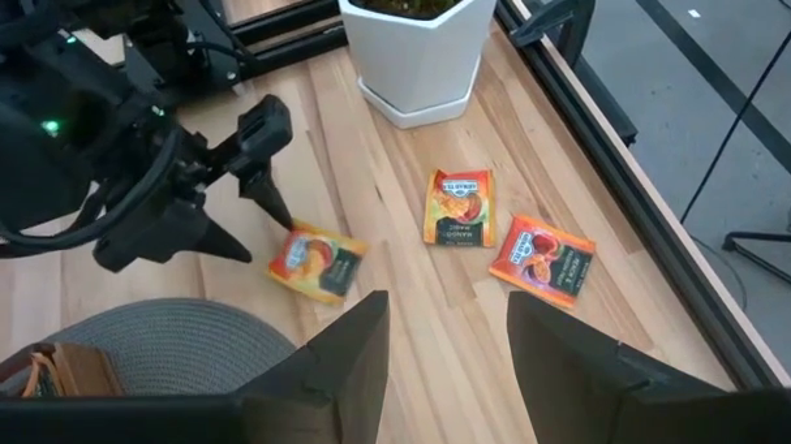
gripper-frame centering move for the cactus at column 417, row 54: 0.7 centimeters left, 7.5 centimeters up
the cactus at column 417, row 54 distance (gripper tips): 29.1 centimeters
